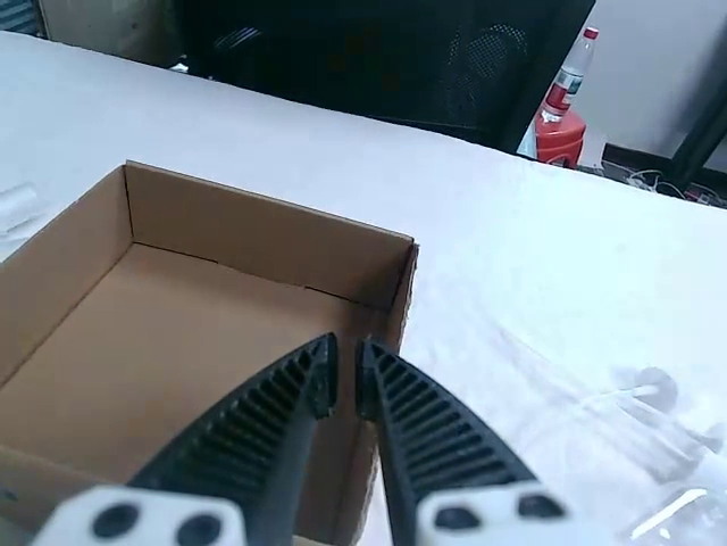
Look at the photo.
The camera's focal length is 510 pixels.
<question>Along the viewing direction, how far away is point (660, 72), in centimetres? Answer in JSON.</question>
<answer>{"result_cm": 154.9}</answer>
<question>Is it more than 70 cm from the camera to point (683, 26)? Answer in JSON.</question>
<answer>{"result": true}</answer>
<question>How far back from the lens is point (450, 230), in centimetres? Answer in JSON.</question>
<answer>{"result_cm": 39.6}</answer>
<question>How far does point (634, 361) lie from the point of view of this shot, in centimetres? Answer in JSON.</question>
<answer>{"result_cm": 32.3}</answer>
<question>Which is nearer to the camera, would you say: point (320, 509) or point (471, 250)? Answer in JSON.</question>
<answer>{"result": "point (320, 509)"}</answer>
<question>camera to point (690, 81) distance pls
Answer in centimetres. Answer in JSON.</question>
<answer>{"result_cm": 153.9}</answer>
